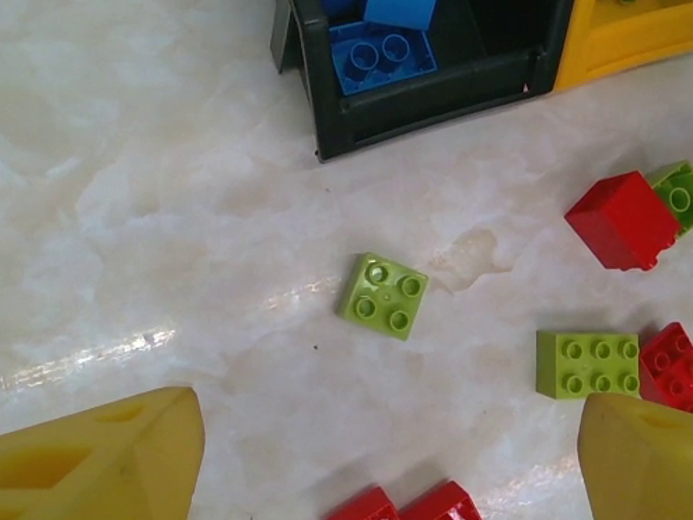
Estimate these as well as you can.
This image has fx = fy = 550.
Prompt: Suppose the frame were flipped horizontally; would the small lime brick near (385, 290) then be leftward of the lime square brick near (678, 185)?
Response: No.

Prompt: If I stand where the camera is, which way do I move my hand to go from the small lime brick near (385, 290) to the lime square brick near (678, 185), left or right?
Response: Right.

